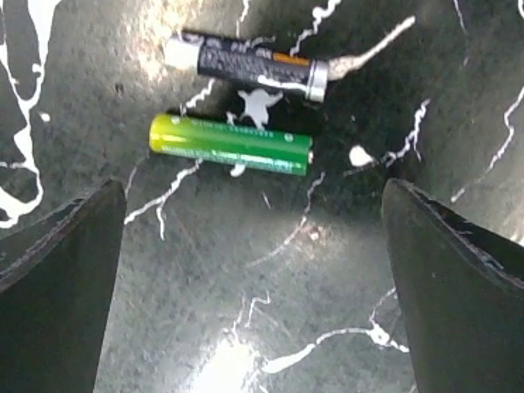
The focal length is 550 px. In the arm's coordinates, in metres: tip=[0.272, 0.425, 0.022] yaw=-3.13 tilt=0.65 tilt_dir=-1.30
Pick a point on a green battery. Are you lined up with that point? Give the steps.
Green battery: pixel (189, 137)
Where the gripper would land if lowered vertically: (262, 185)
Offset right in the picture ≈ -0.018 m
Offset up in the picture ≈ 0.016 m
Picture right, in the arm's axes = (cos(yaw), sin(yaw)) = (cos(-3.13), sin(-3.13)) = (-1.000, -0.012)
Picture up, in the arm's axes = (-sin(yaw), cos(yaw)) = (0.012, -1.000)
Move = offset right × picture right + offset up × picture up = -0.018 × (-1.000, -0.012) + 0.016 × (0.012, -1.000) = (0.018, -0.016) m
Target = tip + move = (0.272, 0.425) + (0.018, -0.016) = (0.290, 0.409) m
Length of the move = √(0.018² + (-0.016)²) = 0.024 m
Lined up (within 0.02 m)? 0.024 ≥ 0.02, so no
